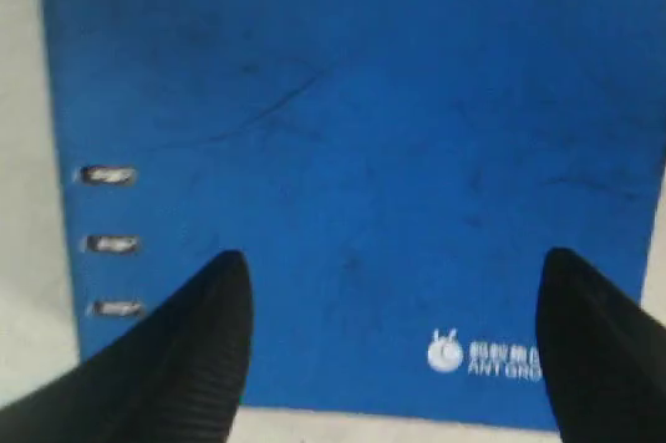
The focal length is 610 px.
1. What is the projected distance from the fingertips to the blue binder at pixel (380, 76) along the approach direction? (in cm) No need to be exact.
6 cm
2. how far should the hand go to the side and up or down to be in front of the blue binder
(in cm) No need to be exact.
left by 0 cm, up by 3 cm
